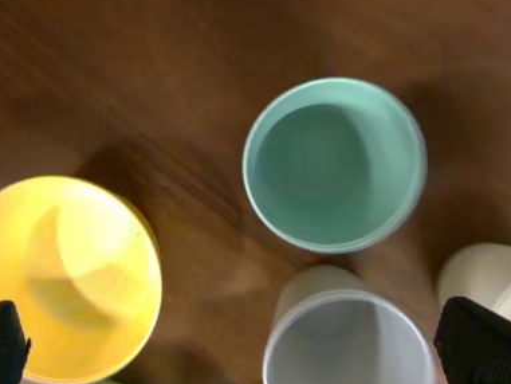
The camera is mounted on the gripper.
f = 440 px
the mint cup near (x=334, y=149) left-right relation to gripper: Right
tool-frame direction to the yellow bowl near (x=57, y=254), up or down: Down
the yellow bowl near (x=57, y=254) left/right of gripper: Left
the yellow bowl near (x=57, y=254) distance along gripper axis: 0.16 meters
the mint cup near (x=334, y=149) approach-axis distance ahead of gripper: 0.17 meters
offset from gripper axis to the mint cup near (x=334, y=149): Right 0.06 meters, down 0.03 meters
